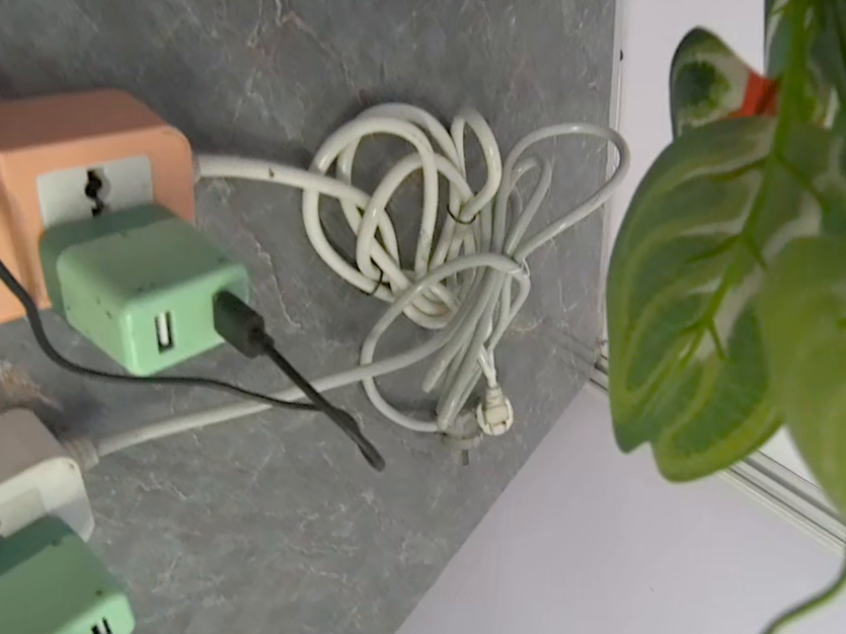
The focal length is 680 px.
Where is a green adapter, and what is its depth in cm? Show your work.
Pixel: (133, 272)
Opposite edges: (90, 339), (185, 221)
Span in pixels = sqrt((185 - 90)^2 + (339 - 221)^2) = 151 px
Physical span: about 4.4 cm
Distance = focal length * physical span / span in pixels = 680 * 4.4 / 151 = 19.8 cm
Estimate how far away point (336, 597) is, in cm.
55.2
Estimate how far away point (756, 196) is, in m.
0.106
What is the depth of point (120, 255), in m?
0.198
